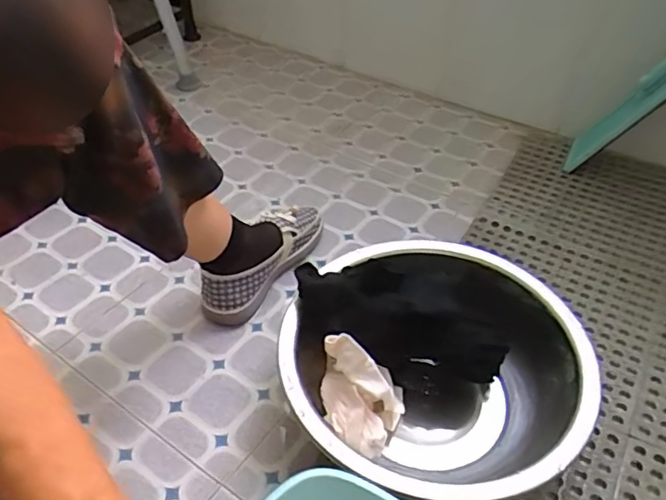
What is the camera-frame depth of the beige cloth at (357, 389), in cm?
58.3
